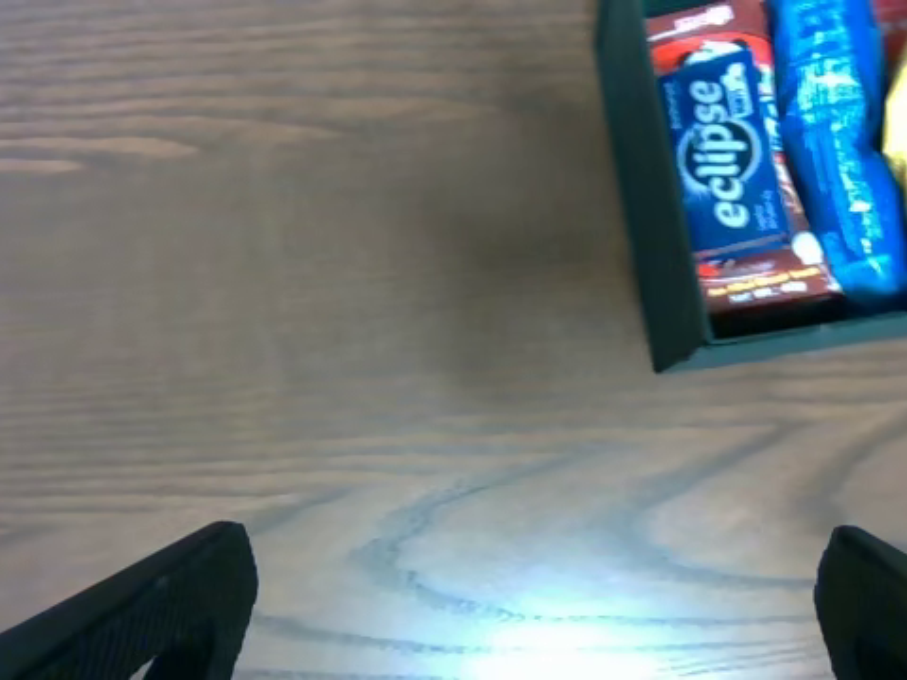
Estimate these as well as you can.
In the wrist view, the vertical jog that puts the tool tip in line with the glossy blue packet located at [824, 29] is 8cm up.
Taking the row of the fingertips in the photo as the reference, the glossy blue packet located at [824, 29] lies above it.
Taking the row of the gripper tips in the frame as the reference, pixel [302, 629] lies below it.
